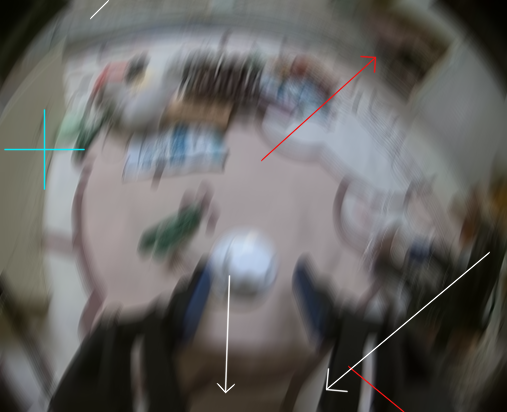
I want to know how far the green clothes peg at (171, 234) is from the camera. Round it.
Approximately 5 inches.
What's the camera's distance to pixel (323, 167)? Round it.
The depth is 9 inches.
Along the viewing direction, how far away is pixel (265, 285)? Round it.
Roughly 5 inches.
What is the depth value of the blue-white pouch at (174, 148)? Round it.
It's 7 inches away.
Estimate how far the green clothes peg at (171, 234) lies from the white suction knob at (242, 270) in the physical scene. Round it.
Just about 2 inches.
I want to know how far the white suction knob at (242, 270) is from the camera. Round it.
The depth is 5 inches.
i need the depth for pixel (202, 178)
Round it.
I'd say 7 inches.
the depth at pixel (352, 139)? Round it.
Approximately 11 inches.
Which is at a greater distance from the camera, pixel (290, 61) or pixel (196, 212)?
That's pixel (290, 61).
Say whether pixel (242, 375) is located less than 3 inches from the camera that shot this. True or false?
false
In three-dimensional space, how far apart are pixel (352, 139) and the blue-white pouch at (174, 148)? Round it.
About 11 inches.
